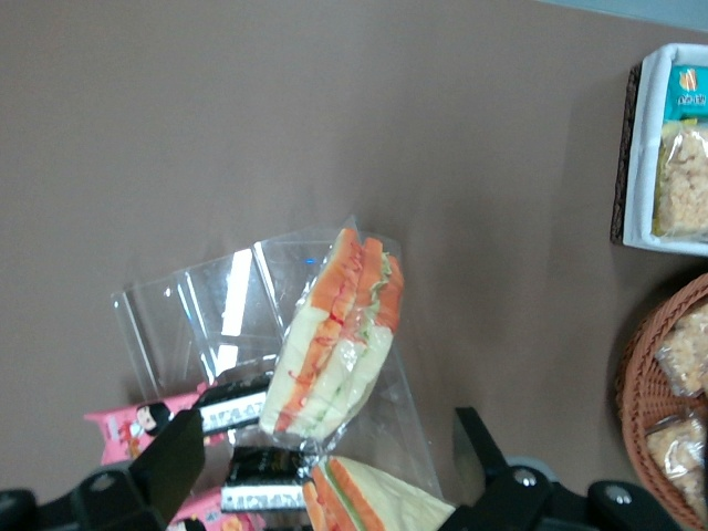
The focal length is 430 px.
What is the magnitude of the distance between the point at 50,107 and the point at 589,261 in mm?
598

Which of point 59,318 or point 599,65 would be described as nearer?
point 59,318

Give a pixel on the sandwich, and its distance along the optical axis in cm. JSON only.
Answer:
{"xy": [337, 337], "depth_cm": 20.8}

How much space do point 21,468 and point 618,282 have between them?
2.214 ft

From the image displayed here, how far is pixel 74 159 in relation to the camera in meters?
0.43

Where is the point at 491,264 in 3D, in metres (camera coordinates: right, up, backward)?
(0.147, 0.001, -0.471)

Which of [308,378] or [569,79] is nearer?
[308,378]

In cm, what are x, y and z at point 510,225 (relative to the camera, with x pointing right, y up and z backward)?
(16.8, 4.5, -47.1)

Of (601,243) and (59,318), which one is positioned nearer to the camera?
(59,318)

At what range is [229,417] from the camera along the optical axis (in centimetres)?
31.0

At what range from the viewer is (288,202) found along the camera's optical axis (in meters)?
0.45

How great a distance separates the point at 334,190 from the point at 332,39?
161mm

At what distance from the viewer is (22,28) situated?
427mm

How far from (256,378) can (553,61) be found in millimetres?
454

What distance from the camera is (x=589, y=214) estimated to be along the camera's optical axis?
477mm

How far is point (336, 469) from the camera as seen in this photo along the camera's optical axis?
29.2 cm

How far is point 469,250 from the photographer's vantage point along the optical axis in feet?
1.54

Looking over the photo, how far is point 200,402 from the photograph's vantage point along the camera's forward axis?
31.6 cm
